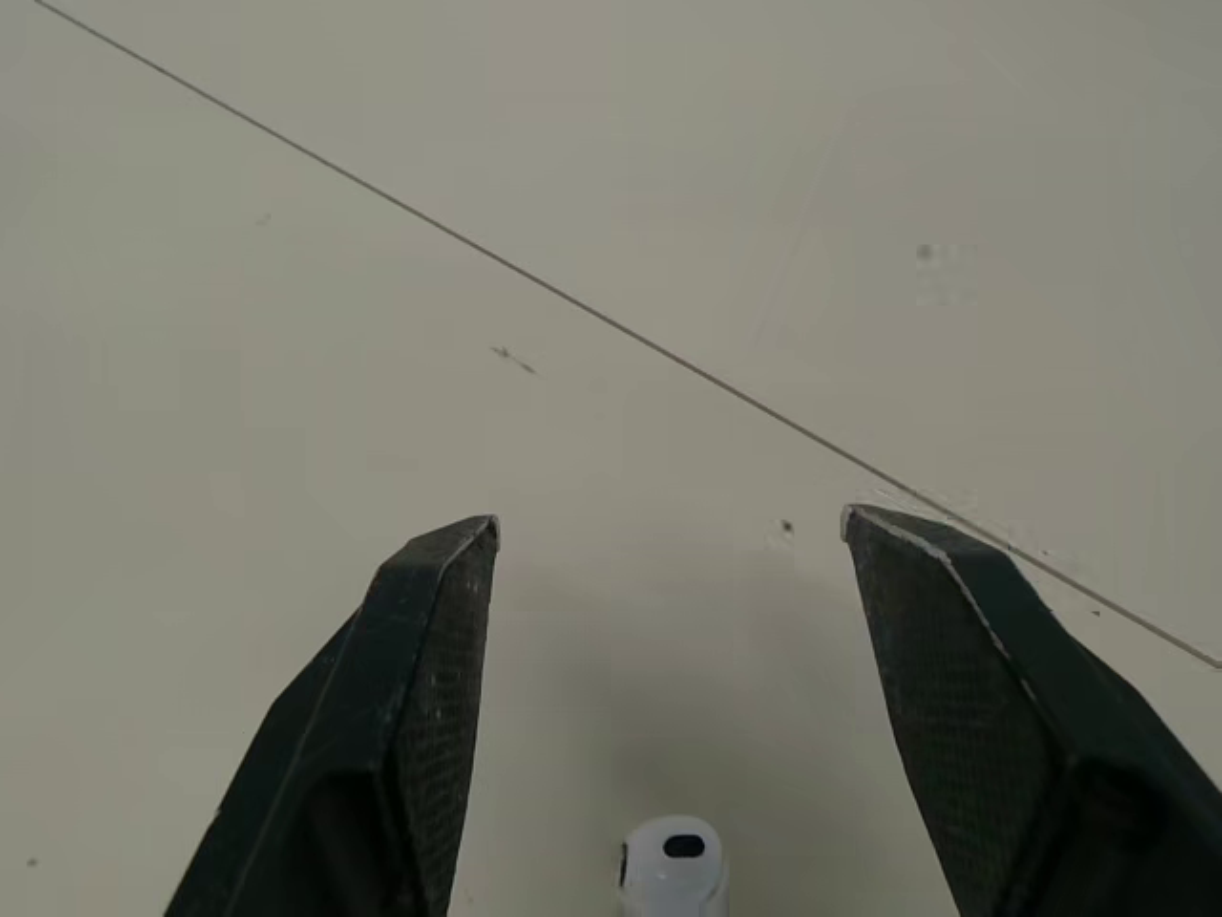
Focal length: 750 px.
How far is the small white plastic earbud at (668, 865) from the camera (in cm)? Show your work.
True size ≈ 1.5 cm
Edges: (621, 865), (726, 865)
Size in the image = 726 - 621 = 105 px
Distance = focal length * true size / size in the image = 750 * 1.5 / 105 = 10.7 cm
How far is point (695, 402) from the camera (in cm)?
16.7
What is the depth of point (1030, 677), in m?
0.062
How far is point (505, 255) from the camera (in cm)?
18.9
